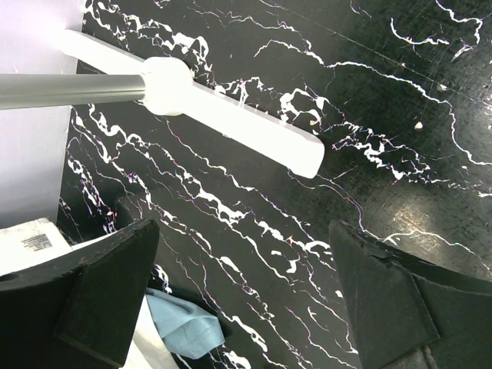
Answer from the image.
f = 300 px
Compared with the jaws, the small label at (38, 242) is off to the left.
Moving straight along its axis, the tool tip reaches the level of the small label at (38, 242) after 5 in.
